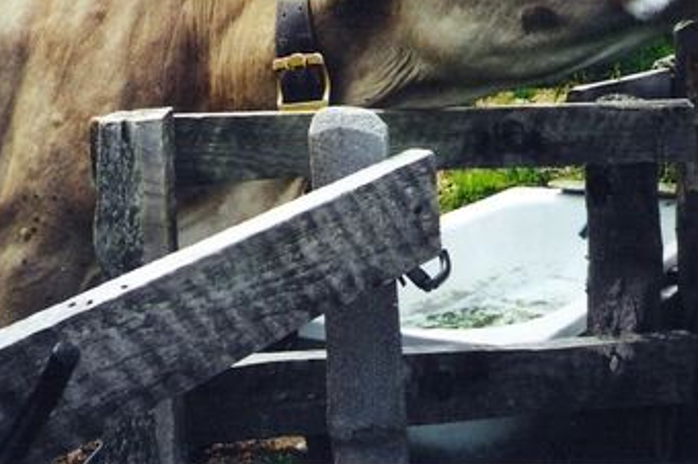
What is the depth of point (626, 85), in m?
2.578
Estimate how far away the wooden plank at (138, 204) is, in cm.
170.2
